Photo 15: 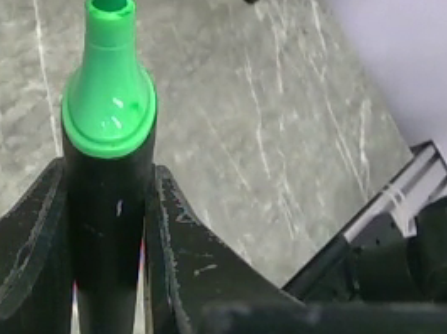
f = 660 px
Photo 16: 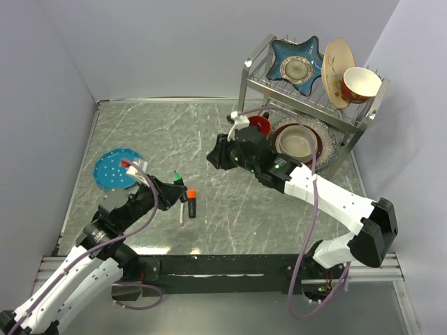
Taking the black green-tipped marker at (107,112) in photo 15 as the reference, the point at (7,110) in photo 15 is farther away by 0.303 m.
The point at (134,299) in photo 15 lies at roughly 0.153 m from the camera.
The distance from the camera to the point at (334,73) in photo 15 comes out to 0.741 m.
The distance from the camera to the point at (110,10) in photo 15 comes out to 0.099 m.
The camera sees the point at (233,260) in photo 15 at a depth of 0.094 m.
